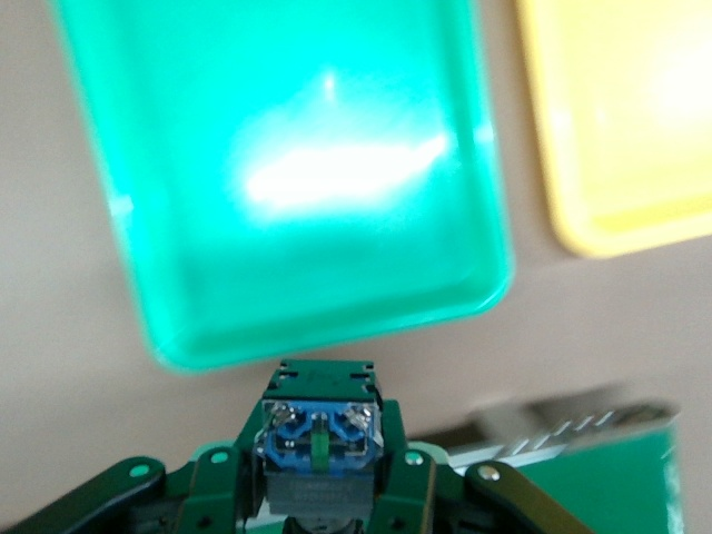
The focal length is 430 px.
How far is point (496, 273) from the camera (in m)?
0.303
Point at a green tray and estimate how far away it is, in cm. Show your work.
Pixel: (297, 155)
Endpoints: (105, 188), (494, 133)
Span in pixels = sqrt((494 - 105)^2 + (188 - 133)^2) = 393 px
Actual span: about 25.7 cm
Depth = focal length * actual span / span in pixels = 430 * 25.7 / 393 = 28.1 cm
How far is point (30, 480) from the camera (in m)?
0.325
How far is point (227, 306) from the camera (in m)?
0.314
